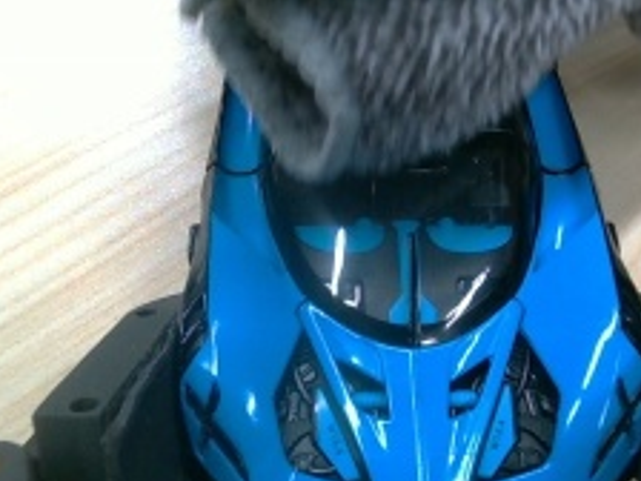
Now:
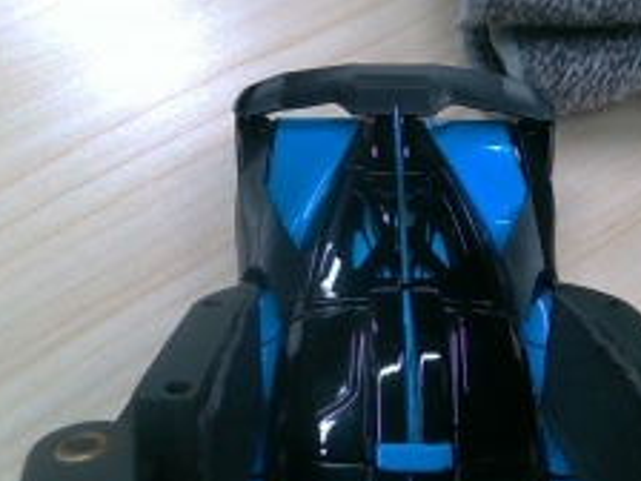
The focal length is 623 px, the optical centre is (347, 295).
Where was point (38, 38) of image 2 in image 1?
out of view
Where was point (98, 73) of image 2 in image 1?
out of view
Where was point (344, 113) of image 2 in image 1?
out of view
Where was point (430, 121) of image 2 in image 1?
out of view
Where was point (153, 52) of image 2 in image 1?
out of view
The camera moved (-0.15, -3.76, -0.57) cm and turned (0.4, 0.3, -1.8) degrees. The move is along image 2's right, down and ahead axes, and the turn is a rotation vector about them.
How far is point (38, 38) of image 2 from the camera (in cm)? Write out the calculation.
Same point in image 1: out of view, so can't triangulate
Depth by eye ~ 19.0 cm
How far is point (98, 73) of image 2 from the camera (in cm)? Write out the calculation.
Same point in image 1: out of view, so can't triangulate
Depth by eye ~ 18.3 cm
